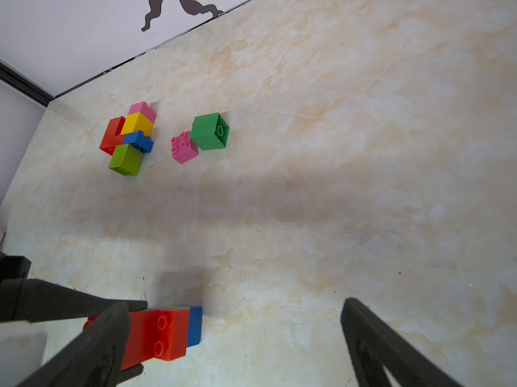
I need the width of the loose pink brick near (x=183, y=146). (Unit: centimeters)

about 3.4 centimeters

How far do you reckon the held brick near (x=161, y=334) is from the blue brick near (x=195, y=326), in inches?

about 2.0 inches

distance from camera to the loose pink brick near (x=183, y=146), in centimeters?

about 30.7 centimeters

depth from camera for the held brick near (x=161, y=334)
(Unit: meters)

about 0.177 meters

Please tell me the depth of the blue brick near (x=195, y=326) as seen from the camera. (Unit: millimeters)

about 220 millimeters

